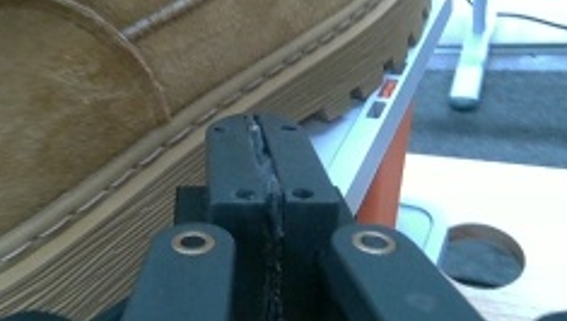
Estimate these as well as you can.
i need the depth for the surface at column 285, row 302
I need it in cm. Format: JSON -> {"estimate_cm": 8.3}
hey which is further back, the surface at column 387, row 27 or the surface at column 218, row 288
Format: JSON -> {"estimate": "surface at column 387, row 27"}
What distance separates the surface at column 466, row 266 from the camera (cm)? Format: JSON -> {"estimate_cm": 33.8}
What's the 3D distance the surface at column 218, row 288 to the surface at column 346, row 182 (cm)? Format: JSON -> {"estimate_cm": 10.1}
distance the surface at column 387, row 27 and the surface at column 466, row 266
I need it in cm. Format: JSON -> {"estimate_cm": 20.2}
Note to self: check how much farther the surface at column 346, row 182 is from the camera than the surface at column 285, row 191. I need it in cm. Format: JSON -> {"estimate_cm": 7.7}
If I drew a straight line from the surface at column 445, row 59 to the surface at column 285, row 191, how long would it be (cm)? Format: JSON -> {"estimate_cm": 161.7}
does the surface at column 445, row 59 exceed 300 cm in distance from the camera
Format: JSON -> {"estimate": false}
